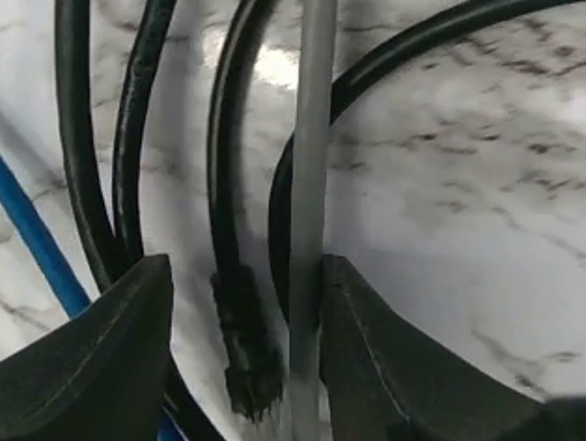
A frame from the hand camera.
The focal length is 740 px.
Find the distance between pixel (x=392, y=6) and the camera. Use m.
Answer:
~0.13 m
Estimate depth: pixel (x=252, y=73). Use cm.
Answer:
~14 cm
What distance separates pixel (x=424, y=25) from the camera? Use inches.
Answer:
~5 in
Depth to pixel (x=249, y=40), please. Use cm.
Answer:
~14 cm
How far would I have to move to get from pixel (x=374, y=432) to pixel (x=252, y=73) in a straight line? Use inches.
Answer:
~3 in
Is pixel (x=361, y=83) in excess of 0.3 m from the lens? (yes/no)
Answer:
No
